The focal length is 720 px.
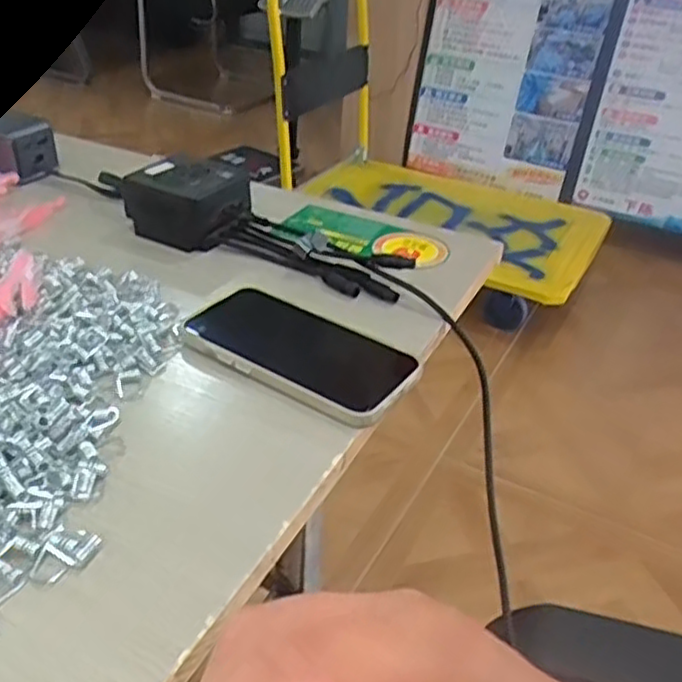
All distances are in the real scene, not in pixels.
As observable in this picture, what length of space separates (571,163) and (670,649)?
6.716 feet

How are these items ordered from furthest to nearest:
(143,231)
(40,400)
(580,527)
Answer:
(580,527)
(143,231)
(40,400)

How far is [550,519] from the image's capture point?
125.1 cm

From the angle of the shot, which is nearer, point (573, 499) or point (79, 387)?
point (79, 387)

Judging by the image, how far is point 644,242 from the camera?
211.8 cm

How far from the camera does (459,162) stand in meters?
2.474

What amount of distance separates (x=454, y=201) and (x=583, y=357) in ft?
1.859

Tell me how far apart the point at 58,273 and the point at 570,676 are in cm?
42.2

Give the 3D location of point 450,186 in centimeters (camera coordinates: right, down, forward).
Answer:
(30.8, -43.5, 202.7)

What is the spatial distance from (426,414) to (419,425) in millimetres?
36

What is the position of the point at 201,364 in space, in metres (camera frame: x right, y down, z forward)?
(-0.085, 0.014, 0.439)

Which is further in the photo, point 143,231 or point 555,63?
point 555,63

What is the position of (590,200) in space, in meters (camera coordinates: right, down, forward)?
(0.779, -0.439, 2.248)

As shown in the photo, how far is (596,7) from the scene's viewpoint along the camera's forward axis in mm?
2190

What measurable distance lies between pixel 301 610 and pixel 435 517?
3.807 feet

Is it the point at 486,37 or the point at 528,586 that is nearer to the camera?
the point at 528,586

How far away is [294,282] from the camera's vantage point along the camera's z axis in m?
0.533

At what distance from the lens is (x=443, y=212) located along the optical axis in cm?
203.6

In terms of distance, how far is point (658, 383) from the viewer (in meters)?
1.675

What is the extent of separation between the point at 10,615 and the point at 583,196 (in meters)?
2.248

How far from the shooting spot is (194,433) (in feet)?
1.287

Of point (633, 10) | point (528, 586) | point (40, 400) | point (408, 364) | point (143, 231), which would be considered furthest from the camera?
point (633, 10)

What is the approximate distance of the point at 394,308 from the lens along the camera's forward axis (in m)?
0.509
